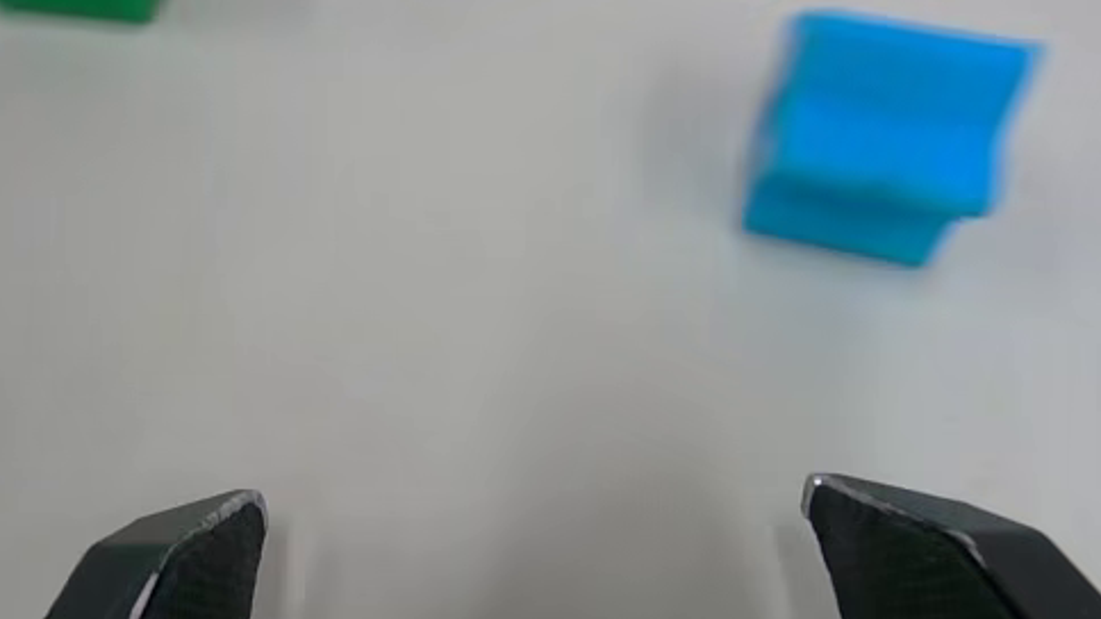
Test: the blue block at pixel <888, 135> width greater than 2 cm?
Answer:
yes
Distance of the blue block at pixel <888, 135> from the lens?
Answer:
around 11.5 cm
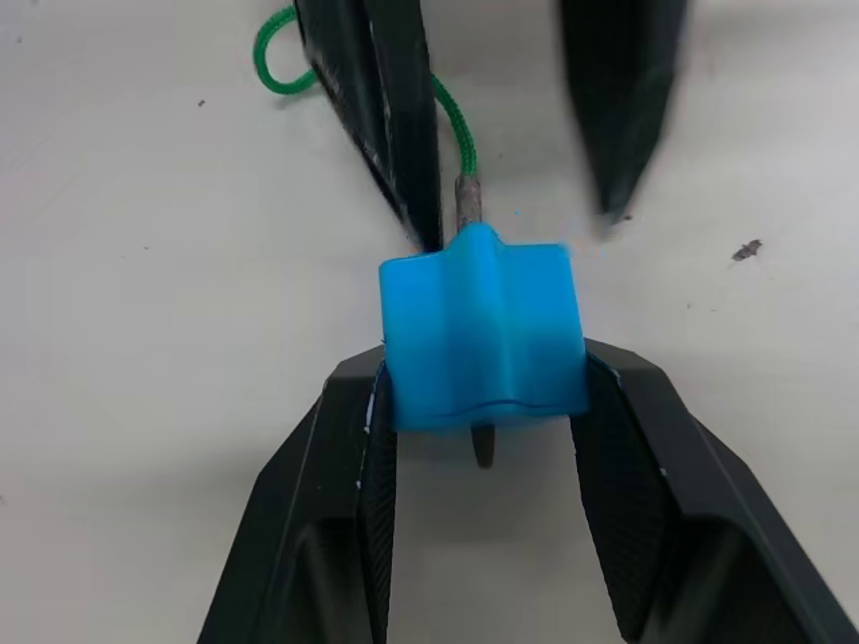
Distance of the blue block at pixel <483, 329> from the lens?
Answer:
around 7.7 cm
